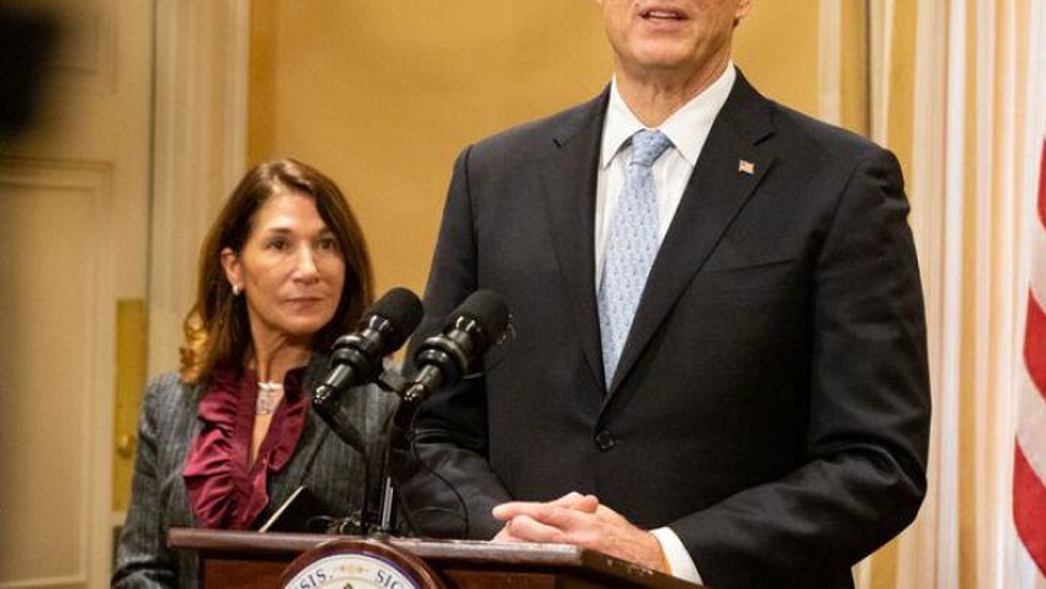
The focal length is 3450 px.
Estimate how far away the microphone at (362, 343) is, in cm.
361.9
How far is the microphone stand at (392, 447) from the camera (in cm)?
360.2
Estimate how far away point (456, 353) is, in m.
3.592
